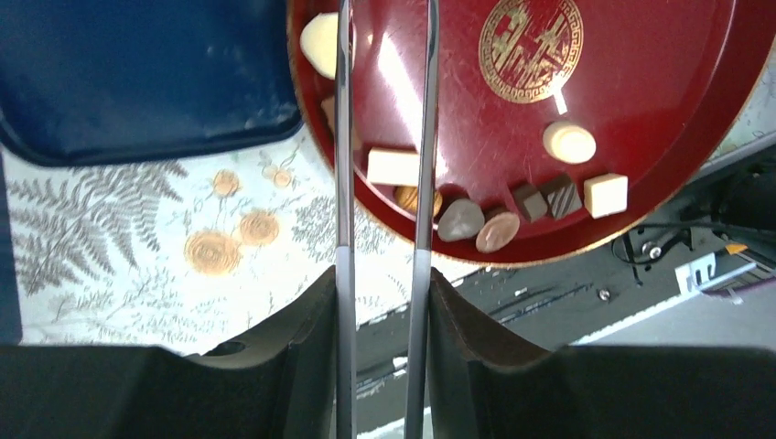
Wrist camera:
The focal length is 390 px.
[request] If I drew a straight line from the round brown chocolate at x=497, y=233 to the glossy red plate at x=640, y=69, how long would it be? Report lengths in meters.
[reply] Just about 0.148 meters.
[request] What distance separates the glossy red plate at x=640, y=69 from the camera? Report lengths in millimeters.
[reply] It's roughly 267 millimeters from the lens.
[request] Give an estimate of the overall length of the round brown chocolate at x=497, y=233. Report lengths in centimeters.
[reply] 3.5 centimeters end to end.
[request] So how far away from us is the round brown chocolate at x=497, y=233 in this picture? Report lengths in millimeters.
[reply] About 288 millimeters.
